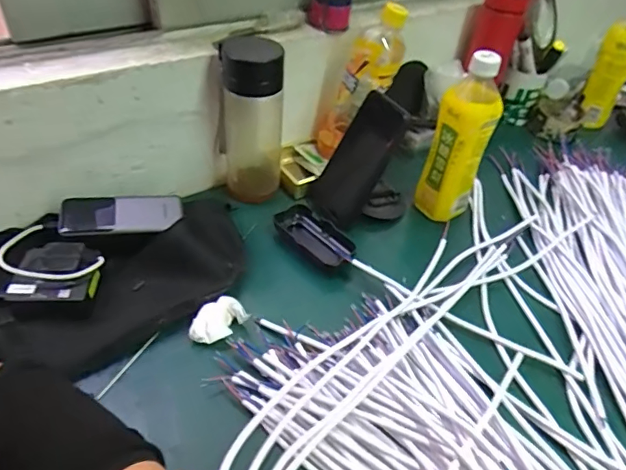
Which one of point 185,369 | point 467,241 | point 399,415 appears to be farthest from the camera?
point 467,241

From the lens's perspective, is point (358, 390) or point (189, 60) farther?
point (189, 60)

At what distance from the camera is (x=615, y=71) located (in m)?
0.808

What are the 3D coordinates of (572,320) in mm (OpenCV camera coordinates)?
(292, 96, 554)

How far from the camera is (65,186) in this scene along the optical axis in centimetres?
59.5

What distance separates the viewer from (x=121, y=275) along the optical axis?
0.549 m

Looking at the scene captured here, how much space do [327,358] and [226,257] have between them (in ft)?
0.598

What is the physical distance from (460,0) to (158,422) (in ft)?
2.373

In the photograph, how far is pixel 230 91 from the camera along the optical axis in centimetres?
57.5

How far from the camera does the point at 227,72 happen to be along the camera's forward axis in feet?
1.809

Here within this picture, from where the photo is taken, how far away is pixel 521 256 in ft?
2.005

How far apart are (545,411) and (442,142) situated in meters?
0.315

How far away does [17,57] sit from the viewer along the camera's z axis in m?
0.529

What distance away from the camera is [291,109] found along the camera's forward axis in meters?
0.736

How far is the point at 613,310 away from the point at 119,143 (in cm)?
60.4

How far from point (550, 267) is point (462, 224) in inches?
4.63

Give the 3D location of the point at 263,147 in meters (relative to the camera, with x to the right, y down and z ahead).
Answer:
(-0.068, -0.122, 0.682)

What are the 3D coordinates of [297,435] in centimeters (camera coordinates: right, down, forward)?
(-1.4, 17.4, 42.6)

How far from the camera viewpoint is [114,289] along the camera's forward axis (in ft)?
1.803

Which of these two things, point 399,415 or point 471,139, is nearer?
point 399,415

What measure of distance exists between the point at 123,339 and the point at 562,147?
0.711 meters

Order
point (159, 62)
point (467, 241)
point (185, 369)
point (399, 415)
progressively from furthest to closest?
1. point (467, 241)
2. point (159, 62)
3. point (185, 369)
4. point (399, 415)

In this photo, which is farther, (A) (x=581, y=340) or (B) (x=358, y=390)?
(A) (x=581, y=340)
